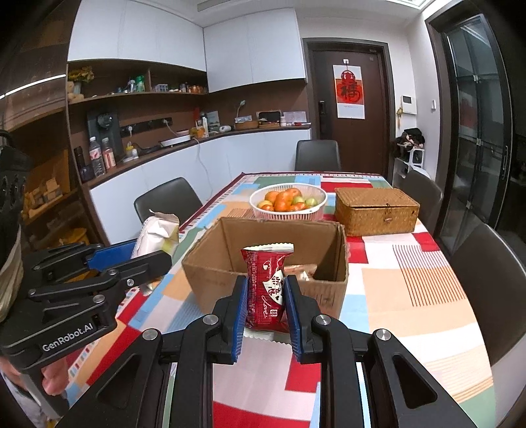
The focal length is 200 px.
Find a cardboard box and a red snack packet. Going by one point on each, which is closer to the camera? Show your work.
Cardboard box: at (210, 277), depth: about 26.6 cm
Red snack packet: at (268, 286), depth: about 11.0 cm
Comparison: 11.0 < 26.6
Closer: red snack packet
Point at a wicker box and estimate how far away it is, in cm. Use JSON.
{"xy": [376, 211], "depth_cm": 50.2}
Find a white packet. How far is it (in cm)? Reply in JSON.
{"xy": [156, 234], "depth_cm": 13.2}
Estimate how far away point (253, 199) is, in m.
0.69
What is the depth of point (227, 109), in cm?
206.9
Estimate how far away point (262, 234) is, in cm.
38.2
